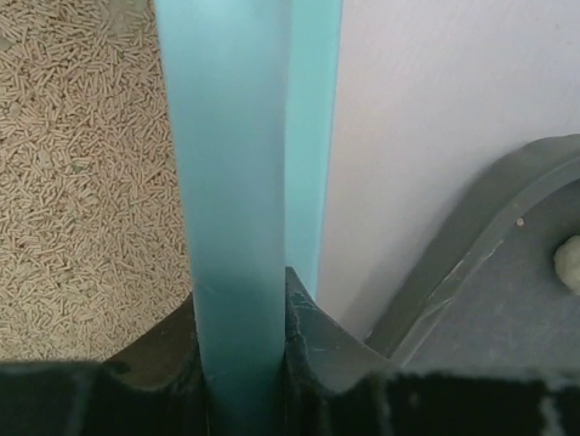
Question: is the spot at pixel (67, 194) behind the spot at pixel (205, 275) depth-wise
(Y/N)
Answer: Y

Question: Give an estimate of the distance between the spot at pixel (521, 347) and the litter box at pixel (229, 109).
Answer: Around 286 millimetres.

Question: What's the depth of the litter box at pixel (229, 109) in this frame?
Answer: Approximately 52 millimetres.

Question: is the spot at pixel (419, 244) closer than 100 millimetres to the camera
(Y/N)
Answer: N

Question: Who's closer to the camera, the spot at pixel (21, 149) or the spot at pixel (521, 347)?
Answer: The spot at pixel (21, 149), I think.

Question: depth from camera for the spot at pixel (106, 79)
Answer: 201 millimetres, roughly.

